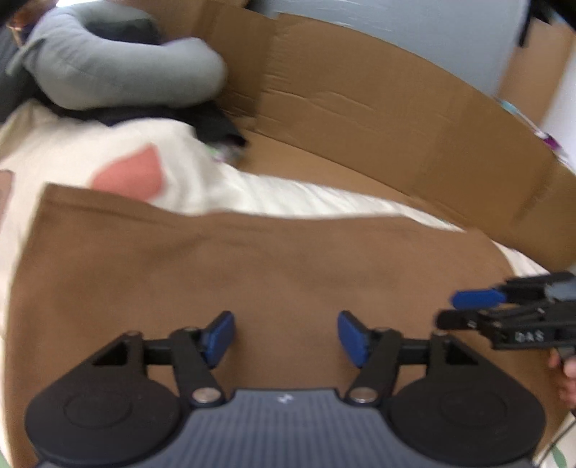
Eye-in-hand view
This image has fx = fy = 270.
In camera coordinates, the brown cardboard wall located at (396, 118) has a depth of 33.0 centimeters.
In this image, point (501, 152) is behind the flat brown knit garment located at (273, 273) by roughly 8.8 centimeters.
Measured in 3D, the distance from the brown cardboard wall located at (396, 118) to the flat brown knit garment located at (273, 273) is 30.3 centimeters.
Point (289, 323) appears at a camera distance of 17.6 centimeters.
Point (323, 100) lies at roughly 35.0 centimeters from the camera.
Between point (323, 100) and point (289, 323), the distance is 33.0 centimeters.
